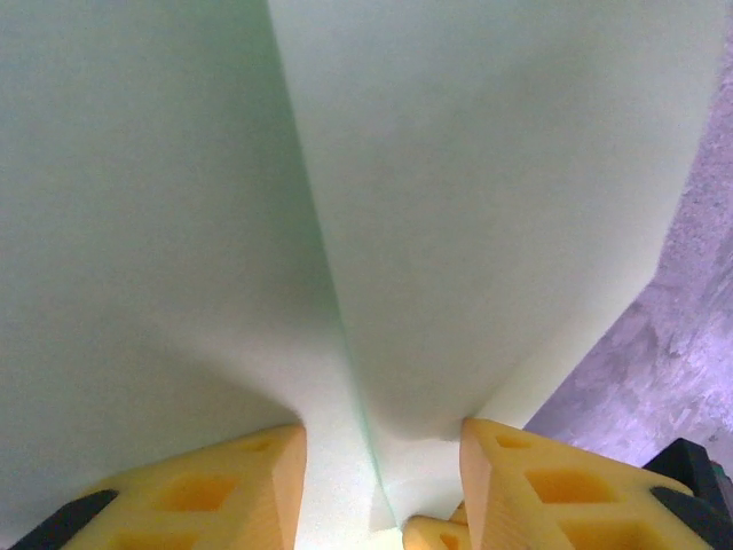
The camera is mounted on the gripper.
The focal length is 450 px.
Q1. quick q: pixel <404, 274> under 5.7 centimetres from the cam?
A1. No

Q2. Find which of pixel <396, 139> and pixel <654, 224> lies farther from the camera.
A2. Pixel <654, 224>

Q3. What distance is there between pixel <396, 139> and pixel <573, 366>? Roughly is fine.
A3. 12 centimetres

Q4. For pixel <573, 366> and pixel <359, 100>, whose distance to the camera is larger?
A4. Pixel <573, 366>

